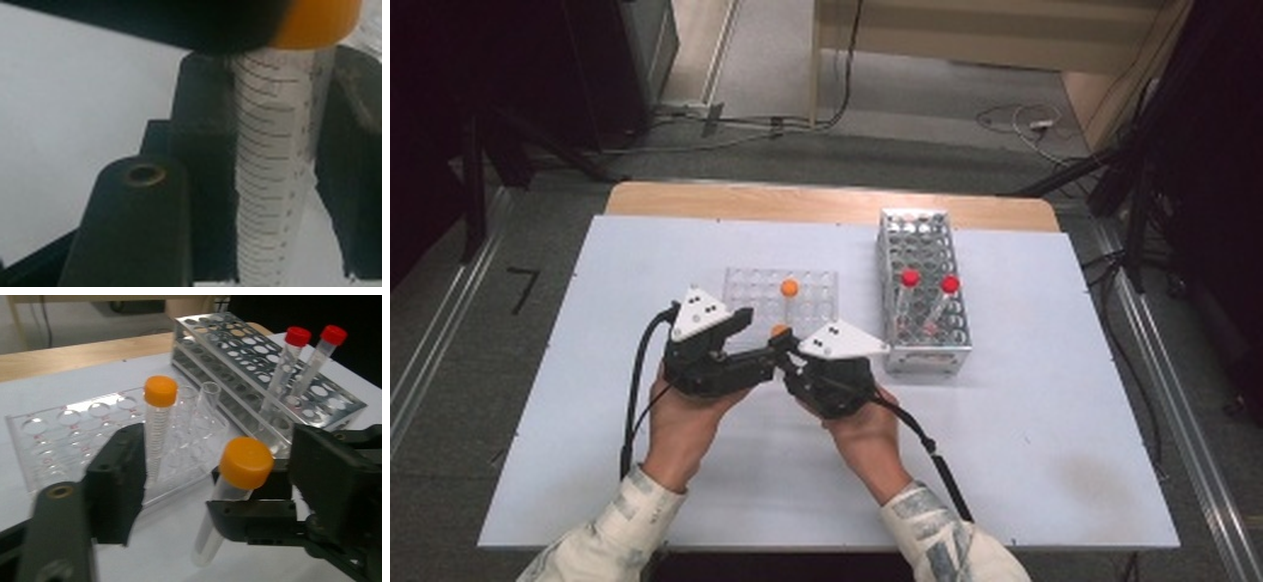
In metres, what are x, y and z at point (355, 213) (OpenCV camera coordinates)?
(0.025, 0.010, 0.081)

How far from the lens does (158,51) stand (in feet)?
0.883

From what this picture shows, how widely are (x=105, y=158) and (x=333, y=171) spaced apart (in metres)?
0.150

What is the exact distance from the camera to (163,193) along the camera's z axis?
7.0 cm

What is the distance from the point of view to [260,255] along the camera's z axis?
0.117 metres

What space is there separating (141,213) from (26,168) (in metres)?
0.173

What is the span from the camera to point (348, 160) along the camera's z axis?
0.270 ft

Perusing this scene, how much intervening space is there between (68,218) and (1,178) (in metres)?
0.036

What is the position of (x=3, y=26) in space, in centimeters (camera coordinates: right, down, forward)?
(-9.7, -6.2, 28.8)

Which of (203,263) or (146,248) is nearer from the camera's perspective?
(146,248)

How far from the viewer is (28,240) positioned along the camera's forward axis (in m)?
0.207

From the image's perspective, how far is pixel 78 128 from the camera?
0.240 metres

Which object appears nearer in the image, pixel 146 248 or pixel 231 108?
pixel 146 248

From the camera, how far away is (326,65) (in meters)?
0.081

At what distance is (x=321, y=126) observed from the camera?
0.308ft

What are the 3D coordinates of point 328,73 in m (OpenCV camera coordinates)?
(0.022, -0.011, 0.084)

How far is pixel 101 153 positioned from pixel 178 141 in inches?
6.22

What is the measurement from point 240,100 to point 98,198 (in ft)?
0.095

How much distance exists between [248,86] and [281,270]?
0.193 ft

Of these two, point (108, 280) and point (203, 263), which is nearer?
point (108, 280)

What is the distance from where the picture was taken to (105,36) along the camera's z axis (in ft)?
0.915
